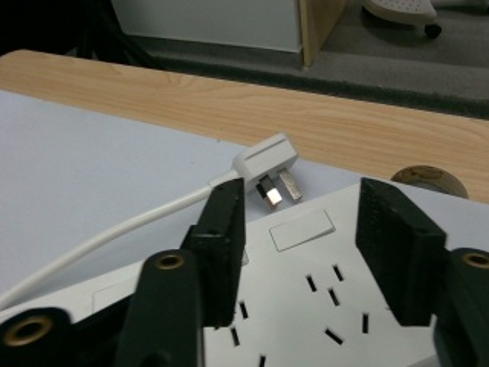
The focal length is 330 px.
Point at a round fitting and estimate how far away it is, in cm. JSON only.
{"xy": [427, 179], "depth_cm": 22.9}
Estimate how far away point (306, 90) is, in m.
1.303
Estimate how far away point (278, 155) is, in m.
0.186
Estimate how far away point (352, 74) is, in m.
1.327
